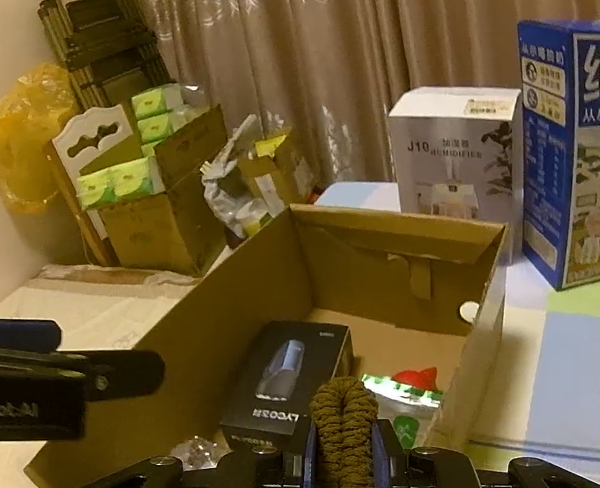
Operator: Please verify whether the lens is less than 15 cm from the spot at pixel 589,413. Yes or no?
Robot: no
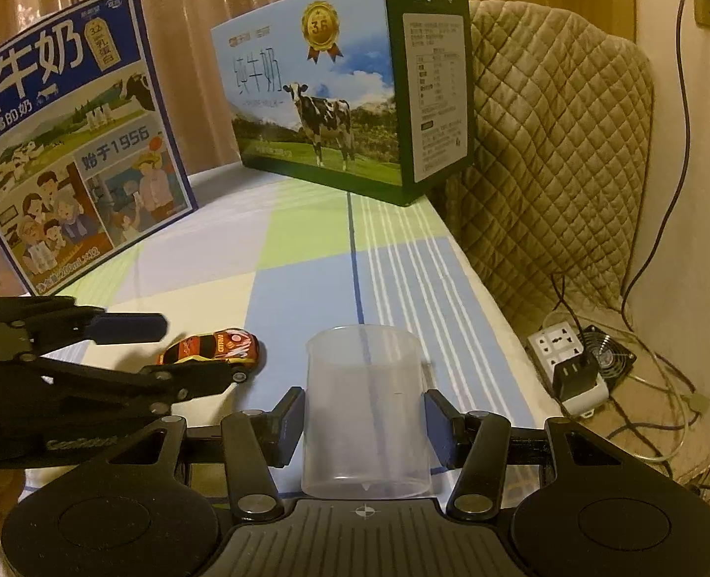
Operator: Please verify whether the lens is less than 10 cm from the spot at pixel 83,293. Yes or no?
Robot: no
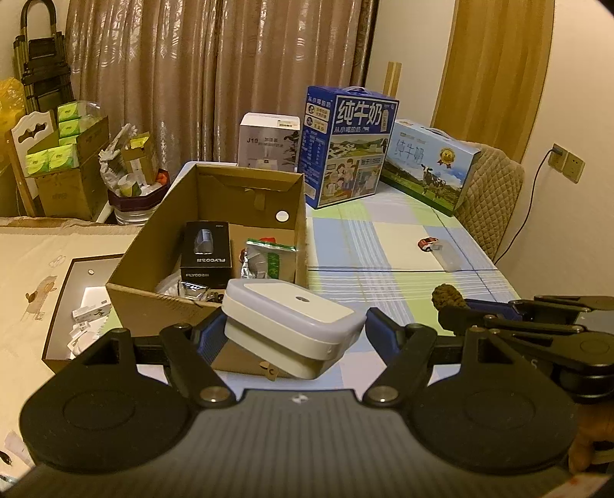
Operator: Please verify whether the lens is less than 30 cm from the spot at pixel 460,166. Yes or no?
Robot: no
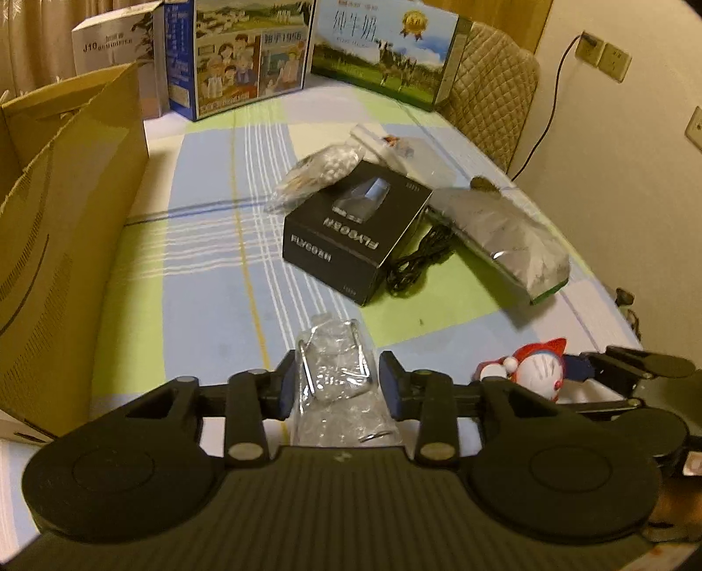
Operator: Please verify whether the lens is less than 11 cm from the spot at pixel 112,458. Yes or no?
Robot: yes
